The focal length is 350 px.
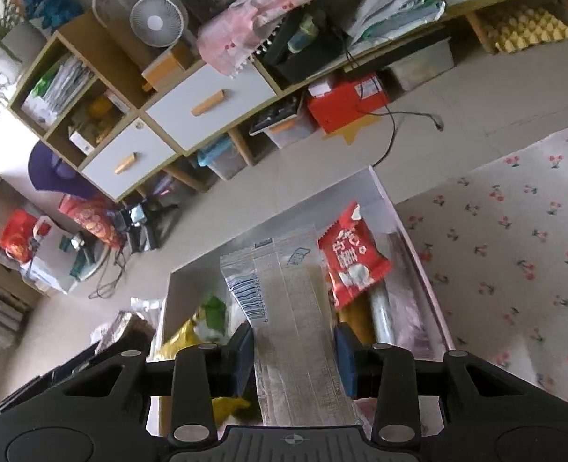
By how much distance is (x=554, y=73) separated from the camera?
66.1cm

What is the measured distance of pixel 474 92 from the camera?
792mm

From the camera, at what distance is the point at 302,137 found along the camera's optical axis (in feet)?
3.58

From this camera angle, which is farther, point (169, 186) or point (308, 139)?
point (169, 186)

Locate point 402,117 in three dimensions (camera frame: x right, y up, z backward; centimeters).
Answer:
(32.3, 31.7, -89.3)

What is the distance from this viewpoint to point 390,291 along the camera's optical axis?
0.24m

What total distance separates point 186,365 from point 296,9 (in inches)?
35.98

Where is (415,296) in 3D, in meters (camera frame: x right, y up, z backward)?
(0.094, -0.047, -0.235)

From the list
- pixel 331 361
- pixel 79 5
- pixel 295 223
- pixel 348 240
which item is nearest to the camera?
pixel 331 361

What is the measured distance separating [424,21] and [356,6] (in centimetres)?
20.7

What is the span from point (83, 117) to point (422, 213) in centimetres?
123.2

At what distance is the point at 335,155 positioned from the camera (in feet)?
3.16

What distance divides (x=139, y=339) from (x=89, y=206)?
1.36 m

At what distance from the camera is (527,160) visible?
0.26m

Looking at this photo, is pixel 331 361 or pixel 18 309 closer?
pixel 331 361

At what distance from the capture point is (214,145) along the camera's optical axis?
1.14m

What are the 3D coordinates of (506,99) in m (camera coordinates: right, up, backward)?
(0.563, 0.345, -0.714)

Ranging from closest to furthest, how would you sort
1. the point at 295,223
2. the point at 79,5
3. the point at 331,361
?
the point at 331,361, the point at 295,223, the point at 79,5

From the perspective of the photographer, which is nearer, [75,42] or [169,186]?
[75,42]

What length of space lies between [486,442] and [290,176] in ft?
3.28

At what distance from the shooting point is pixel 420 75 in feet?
2.96

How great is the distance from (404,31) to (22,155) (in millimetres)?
1712

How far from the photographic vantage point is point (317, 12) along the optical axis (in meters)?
0.79
